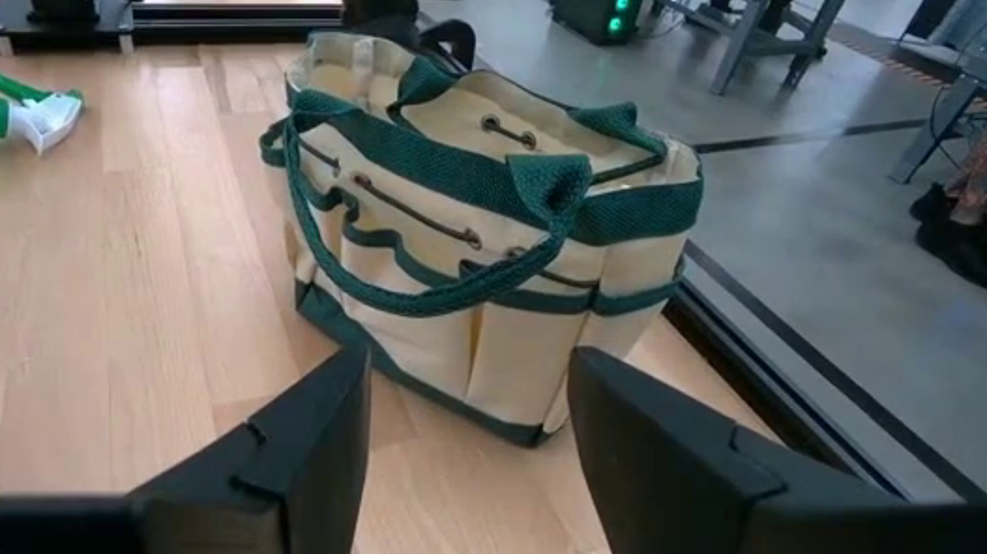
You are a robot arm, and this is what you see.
Projected onto the approach axis, the distance from the fingertips to the bag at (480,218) comes to 5 in.
